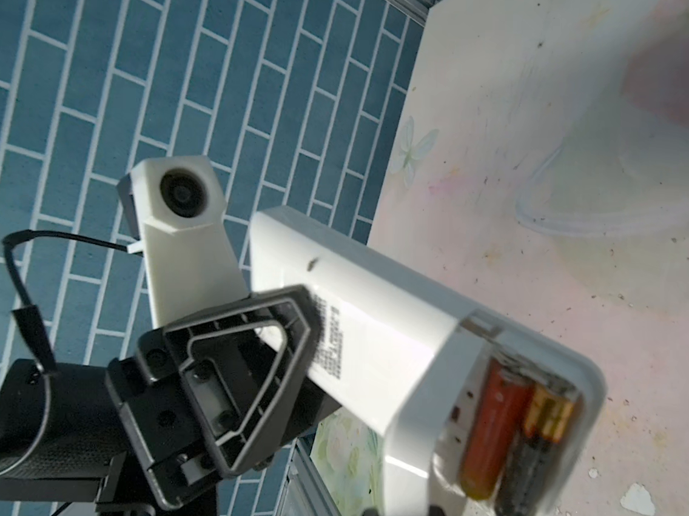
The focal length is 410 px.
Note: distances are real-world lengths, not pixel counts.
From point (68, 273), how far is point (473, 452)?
2.045 feet

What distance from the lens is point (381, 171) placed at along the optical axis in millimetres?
738

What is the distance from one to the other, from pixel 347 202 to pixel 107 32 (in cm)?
37.3

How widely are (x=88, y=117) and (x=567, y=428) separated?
641 mm

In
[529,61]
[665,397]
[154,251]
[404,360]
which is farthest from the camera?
[529,61]

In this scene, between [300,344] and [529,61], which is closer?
[300,344]

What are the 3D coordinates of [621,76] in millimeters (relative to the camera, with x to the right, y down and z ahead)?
(228, -139, 321)

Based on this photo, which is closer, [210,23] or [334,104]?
[210,23]

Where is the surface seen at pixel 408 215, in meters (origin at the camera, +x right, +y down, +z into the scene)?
(0.094, -0.053, 0.571)

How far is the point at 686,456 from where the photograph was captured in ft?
0.698

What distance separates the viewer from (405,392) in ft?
0.375

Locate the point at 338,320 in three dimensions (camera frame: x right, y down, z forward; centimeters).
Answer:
(-0.1, 1.9, 12.9)

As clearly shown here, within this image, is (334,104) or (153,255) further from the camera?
(334,104)

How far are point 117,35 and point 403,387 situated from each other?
0.620 metres

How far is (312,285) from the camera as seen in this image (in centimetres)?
13.4

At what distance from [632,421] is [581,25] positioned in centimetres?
33.0

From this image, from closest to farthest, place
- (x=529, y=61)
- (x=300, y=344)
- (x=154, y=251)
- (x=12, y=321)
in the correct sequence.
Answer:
1. (x=300, y=344)
2. (x=154, y=251)
3. (x=529, y=61)
4. (x=12, y=321)

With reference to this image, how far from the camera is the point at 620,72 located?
0.323m

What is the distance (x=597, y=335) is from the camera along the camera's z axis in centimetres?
28.3

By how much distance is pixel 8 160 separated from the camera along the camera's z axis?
0.554m

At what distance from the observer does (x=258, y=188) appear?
26.12 inches

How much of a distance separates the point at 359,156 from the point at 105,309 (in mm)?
436

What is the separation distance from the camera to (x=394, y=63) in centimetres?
72.4
